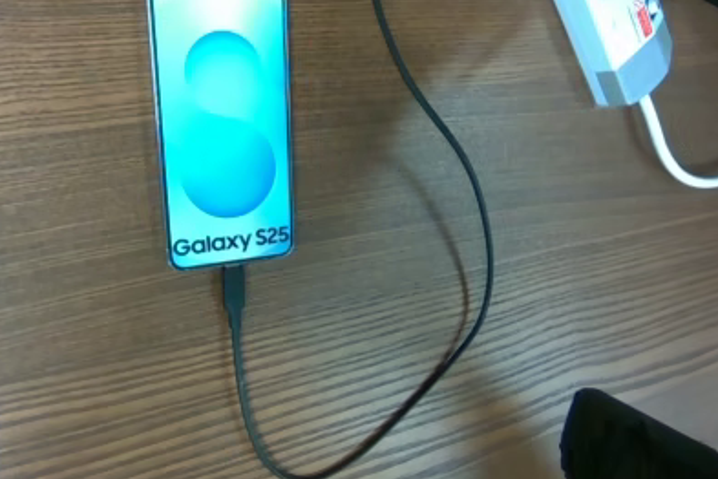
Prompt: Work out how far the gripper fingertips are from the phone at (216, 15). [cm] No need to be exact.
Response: 24 cm

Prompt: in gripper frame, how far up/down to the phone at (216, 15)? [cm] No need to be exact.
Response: 3 cm up

